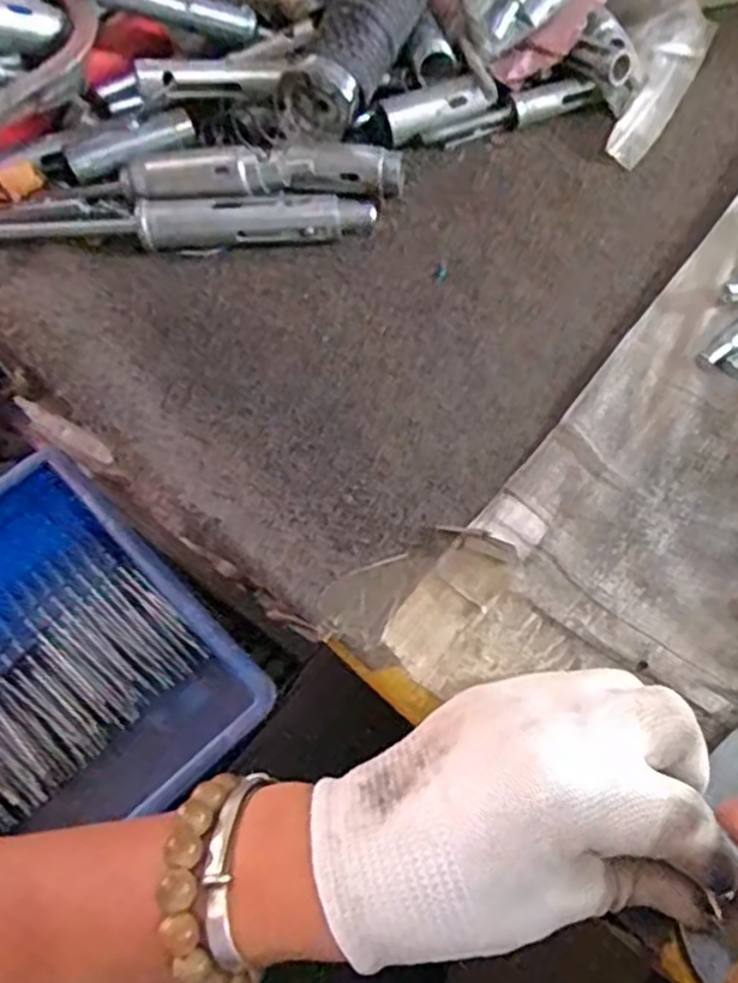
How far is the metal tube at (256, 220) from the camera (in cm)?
40.5
